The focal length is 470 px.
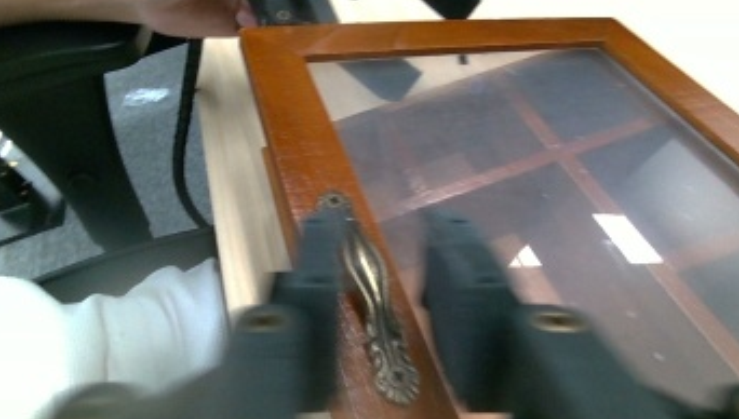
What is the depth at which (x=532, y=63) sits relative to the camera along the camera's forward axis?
0.229m

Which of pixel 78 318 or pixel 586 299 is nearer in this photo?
pixel 586 299

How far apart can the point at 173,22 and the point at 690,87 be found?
29.9 centimetres

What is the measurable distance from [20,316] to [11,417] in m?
0.072

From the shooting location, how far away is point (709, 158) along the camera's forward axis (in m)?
0.205

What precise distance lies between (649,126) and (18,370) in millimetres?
365

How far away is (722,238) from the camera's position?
180 millimetres

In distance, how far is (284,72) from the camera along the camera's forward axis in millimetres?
189

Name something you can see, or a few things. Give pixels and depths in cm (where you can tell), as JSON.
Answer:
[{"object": "glass lid", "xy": [575, 176]}, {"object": "brass handle", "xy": [374, 303], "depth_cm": 9.8}]

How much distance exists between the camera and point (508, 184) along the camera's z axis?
0.598ft

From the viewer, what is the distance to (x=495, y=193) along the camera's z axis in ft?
0.583

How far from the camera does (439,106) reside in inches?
7.95

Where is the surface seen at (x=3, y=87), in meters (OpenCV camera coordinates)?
(-0.254, -0.085, 0.310)

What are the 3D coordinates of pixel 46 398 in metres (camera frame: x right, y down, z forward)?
(-0.190, 0.112, 0.262)

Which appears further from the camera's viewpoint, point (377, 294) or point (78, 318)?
point (78, 318)

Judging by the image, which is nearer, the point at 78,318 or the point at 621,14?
the point at 78,318

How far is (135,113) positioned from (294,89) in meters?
1.589

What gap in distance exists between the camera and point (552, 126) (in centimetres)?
20.7
